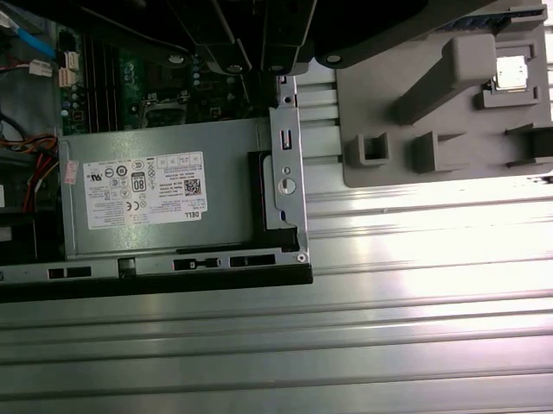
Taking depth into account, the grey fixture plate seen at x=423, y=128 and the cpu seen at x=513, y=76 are 10 cm apart.
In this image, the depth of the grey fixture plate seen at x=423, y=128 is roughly 36 cm.
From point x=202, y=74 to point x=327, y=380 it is 35 cm.
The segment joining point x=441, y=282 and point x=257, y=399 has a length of 23 cm.
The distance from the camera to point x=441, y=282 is 36 cm.
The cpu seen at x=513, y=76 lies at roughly 34 cm from the camera.
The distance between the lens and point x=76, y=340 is 37 cm.
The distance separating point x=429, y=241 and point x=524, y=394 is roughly 19 cm.
